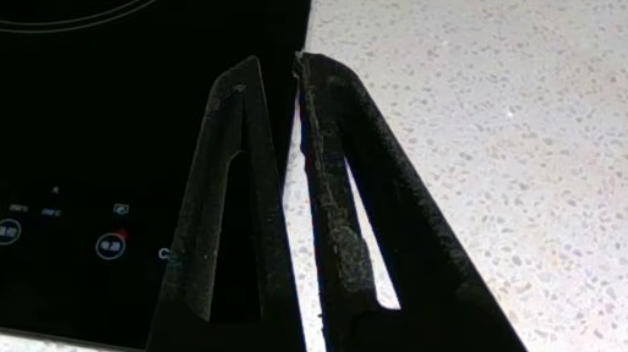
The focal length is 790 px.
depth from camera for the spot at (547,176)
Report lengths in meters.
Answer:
0.376 m
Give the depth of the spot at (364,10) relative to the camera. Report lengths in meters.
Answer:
0.428 m
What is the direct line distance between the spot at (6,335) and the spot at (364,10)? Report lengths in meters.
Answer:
0.243 m
